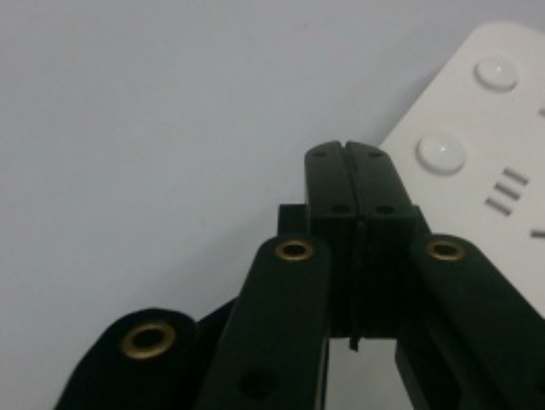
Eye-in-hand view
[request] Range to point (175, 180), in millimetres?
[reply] Around 171 millimetres.
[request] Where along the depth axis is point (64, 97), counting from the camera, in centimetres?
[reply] Around 19.5 centimetres.
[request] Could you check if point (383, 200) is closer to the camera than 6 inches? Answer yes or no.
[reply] Yes.
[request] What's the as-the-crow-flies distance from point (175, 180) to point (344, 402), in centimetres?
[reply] Around 10.4 centimetres.
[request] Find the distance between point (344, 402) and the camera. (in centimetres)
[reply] Around 10.0 centimetres.
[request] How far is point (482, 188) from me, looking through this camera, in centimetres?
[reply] Around 12.6 centimetres.
